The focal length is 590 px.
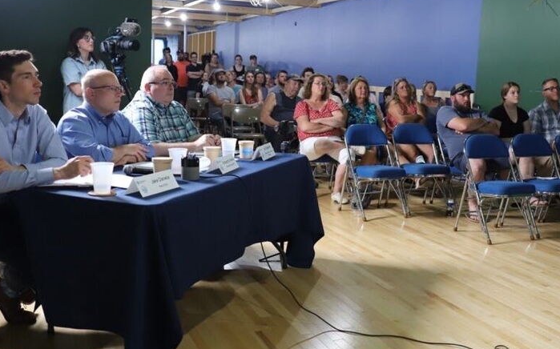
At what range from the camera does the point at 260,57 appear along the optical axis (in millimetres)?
14917

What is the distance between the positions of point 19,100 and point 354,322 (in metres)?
1.92

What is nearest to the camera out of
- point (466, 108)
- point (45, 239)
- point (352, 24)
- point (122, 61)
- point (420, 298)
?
point (45, 239)

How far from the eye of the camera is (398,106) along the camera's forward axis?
21.8 ft

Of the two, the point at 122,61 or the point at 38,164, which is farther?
the point at 122,61

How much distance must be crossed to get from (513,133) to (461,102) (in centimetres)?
76

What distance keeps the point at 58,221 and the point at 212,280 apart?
1432 mm

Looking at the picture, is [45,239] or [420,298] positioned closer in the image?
[45,239]

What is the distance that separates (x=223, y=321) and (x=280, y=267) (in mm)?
923

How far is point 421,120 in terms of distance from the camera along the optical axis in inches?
260

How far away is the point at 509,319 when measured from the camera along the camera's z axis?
122 inches

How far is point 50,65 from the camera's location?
491cm

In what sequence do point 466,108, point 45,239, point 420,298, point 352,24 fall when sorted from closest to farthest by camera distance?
1. point 45,239
2. point 420,298
3. point 466,108
4. point 352,24

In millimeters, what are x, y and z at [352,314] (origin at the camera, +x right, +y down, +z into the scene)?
(385, 738, 3091)

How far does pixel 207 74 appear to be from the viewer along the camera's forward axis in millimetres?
12840

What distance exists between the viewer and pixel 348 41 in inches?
431

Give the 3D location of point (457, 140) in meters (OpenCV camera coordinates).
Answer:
(1.76, -0.34, 5.79)

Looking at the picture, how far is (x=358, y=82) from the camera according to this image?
6.14 m

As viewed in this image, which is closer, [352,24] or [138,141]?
[138,141]

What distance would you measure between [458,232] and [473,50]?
3.88 metres

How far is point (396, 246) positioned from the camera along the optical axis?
442 centimetres

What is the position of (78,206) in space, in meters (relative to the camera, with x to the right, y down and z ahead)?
(-0.76, 0.12, 2.21)

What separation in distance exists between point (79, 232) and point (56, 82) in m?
3.15
